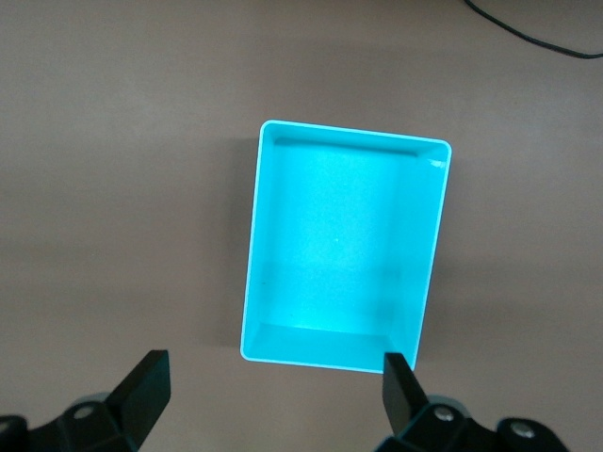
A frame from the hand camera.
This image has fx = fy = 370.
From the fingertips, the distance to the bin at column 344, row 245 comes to four hundred twelve millimetres.
